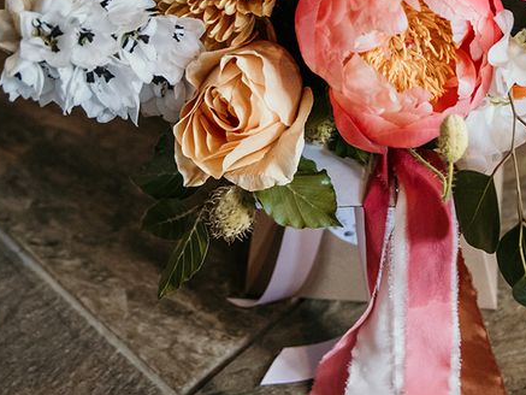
The estimated depth of the beige rose at (243, 117) from the camera is 806 millimetres.
The real width of the beige rose at (243, 117) is roughly 77 millimetres.
